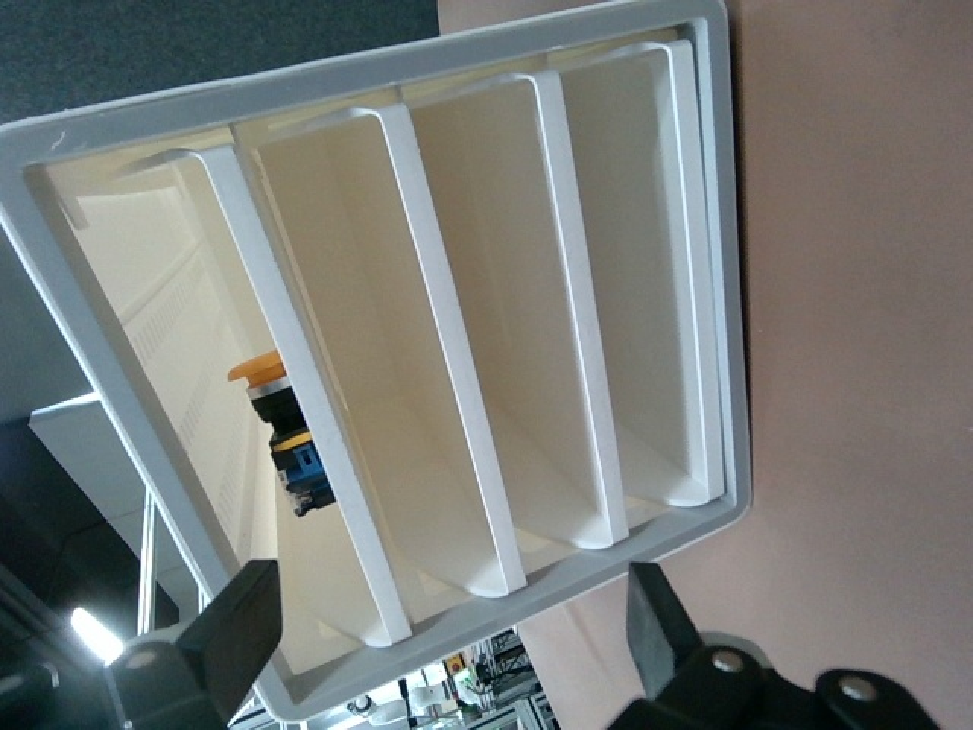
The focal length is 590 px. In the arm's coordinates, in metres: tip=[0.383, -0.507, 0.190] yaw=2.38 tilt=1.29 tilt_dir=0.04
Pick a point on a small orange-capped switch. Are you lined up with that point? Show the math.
Small orange-capped switch: at (286, 434)
Spot straight below the gripper: (957, 378)
Offset right in the picture ≈ -0.124 m
Offset up in the picture ≈ -0.060 m
Picture right, in the arm's axes = (cos(yaw), sin(yaw)) = (cos(2.38), sin(2.38)) = (-0.724, 0.690)
Picture up, in the arm's axes = (-sin(yaw), cos(yaw)) = (-0.690, -0.724)
Move = offset right × picture right + offset up × picture up = -0.124 × (-0.724, 0.690) + (-0.060) × (-0.690, -0.724) = (0.131, -0.042) m
Goal = tip + move = (0.383, -0.507) + (0.131, -0.042) = (0.514, -0.549) m
Length of the move = √(0.131² + (-0.042)²) = 0.138 m
Lined up (within 0.02 m)? 0.138 ≥ 0.02, so no
